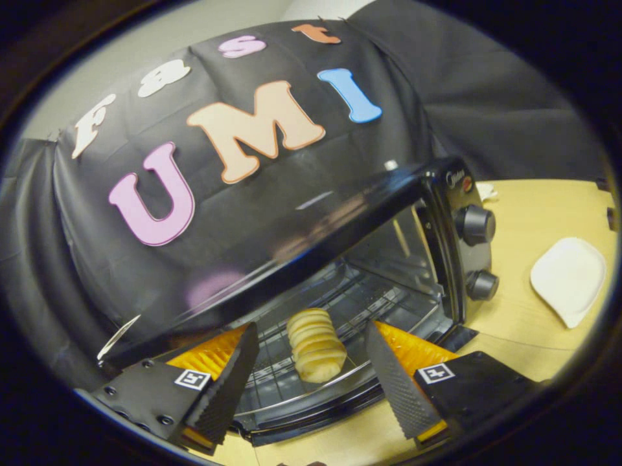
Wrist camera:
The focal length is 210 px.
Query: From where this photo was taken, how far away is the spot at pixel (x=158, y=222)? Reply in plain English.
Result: Looks like 51.9 cm.
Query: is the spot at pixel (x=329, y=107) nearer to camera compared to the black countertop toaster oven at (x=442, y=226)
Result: no
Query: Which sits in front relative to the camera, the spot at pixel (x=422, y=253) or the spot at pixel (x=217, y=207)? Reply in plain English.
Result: The spot at pixel (x=422, y=253) sits closer.
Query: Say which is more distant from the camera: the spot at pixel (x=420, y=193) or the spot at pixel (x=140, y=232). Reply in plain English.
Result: Probably the spot at pixel (x=140, y=232).
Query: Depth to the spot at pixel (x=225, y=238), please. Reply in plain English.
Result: 58.1 cm from the camera.
